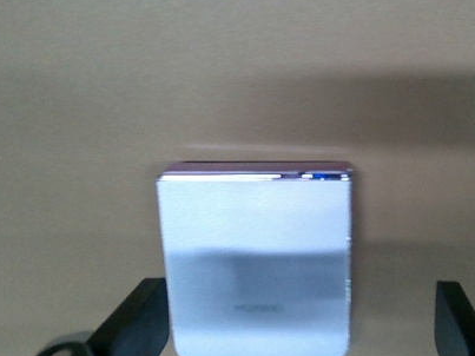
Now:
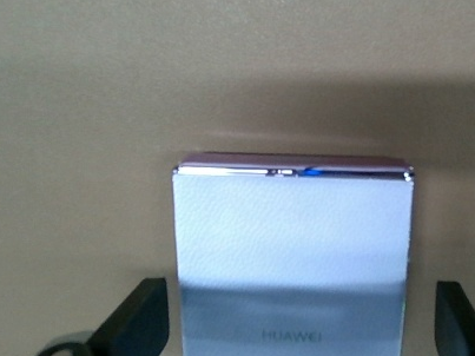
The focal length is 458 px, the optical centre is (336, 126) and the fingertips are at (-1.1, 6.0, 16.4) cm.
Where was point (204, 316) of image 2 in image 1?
[187, 293]
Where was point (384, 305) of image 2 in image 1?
[332, 282]
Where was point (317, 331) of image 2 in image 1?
[279, 304]
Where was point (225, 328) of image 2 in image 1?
[205, 302]
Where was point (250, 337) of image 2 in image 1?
[225, 310]
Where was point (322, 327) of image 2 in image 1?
[283, 300]
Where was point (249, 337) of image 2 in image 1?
[224, 310]
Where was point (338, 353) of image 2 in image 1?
[297, 322]
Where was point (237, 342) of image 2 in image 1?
[215, 314]
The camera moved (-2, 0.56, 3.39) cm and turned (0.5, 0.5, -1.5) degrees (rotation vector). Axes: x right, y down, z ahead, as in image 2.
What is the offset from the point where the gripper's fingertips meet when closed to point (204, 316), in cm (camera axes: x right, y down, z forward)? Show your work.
In image 1: (187, 293)
Lens distortion: small
Without the rotation = (187, 293) rotated by (-0.5, -0.5, 1.5) degrees = (178, 294)
Parallax in x = 178 - 204 = -26 px
Pixels from centre = 178 - 336 = -158 px
Depth = (focal length × move right - pixels from centre × move ahead) / parallax = (458 × (-2) - (-158) × 3.39) / (-26) = (-916 - (-535.62)) / (-26) = -380.38 / (-26) = 14.6 cm
Right of the camera = (x - centre x) × depth / focal length = (204 - 336) × 14.6 / 458 = -4.2 cm
Down from the camera = (y - centre y) × depth / focal length = (316 - 126) × 14.6 / 458 = 6.1 cm
Offset = (right, down, depth) - fingertips = (-4.2, 6.1, 14.6) - (-1.1, 6.0, 16.4) = (-3.1, 0.1, -1.8) cm
Would the fingertips close on that exact spot? maybe
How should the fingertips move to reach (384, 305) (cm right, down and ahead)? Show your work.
In image 1: (332, 282)
Lens distortion: small
Without the rotation = (332, 282) rotated by (-0.5, -0.5, 1.5) degrees = (324, 286)
Parallax in x = 324 - 384 = -60 px
Pixels from centre = 324 - 336 = -12 px
Depth = (focal length × move right - pixels from centre × move ahead) / parallax = (458 × (-2) - (-12) × 3.39) / (-60) = (-916 - (-40.68)) / (-60) = -875.32 / (-60) = 14.6 cm
Right of the camera = (x - centre x) × depth / focal length = (384 - 336) × 14.6 / 458 = 1.5 cm
Down from the camera = (y - centre y) × depth / focal length = (305 - 126) × 14.6 / 458 = 5.7 cm
Offset = (right, down, depth) - fingertips = (1.5, 5.7, 14.6) - (-1.1, 6.0, 16.4) = (2.6, -0.3, -1.8) cm
Would the fingertips close on that exact spot? maybe
